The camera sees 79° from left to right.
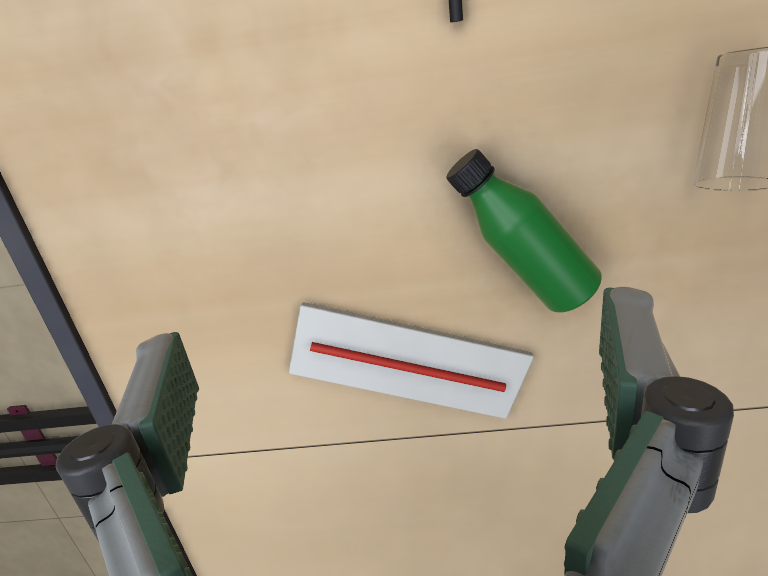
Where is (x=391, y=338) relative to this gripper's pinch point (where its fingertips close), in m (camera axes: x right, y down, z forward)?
(0.005, 0.024, 0.228)

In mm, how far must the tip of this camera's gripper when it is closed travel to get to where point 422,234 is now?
207

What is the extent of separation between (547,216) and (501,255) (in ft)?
0.130

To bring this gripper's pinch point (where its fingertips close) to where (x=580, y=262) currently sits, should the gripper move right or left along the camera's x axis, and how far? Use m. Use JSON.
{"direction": "right", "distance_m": 0.133}

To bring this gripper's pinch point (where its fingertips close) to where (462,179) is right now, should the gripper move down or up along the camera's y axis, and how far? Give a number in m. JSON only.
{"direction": "up", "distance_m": 0.088}

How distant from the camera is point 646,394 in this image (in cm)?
9.9

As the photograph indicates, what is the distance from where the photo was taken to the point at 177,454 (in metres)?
0.126

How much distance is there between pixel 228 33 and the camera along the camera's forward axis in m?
0.300

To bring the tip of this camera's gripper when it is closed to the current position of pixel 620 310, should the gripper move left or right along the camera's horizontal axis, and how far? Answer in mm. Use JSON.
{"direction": "right", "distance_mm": 66}

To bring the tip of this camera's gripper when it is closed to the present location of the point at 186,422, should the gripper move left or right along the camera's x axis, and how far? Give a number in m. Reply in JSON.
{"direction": "left", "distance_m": 0.062}

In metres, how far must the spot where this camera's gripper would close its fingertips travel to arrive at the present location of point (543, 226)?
0.190

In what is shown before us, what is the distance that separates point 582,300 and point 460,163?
12.7cm

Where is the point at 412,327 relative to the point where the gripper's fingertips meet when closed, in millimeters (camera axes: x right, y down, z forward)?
(22, 15, 227)

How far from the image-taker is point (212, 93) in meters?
0.316

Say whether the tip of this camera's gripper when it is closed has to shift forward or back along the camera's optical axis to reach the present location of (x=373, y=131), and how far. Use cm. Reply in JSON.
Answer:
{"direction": "forward", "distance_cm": 16.5}

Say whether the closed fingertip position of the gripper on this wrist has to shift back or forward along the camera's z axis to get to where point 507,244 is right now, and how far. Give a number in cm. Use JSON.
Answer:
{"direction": "forward", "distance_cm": 15.3}

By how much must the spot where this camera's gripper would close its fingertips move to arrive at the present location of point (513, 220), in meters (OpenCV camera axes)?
(0.083, -0.062, 0.144)

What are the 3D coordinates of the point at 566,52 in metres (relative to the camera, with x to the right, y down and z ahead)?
(0.118, -0.152, 0.298)

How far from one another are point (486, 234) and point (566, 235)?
0.178 feet

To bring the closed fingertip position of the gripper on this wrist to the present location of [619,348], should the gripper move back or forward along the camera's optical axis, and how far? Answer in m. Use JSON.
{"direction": "back", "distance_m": 0.041}
